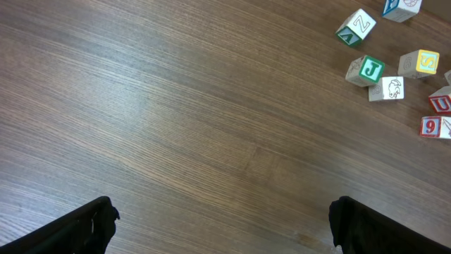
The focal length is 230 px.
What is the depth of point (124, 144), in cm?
31.1
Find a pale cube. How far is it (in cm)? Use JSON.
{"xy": [418, 63], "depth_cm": 31.0}
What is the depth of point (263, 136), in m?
0.326
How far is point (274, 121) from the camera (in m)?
0.327
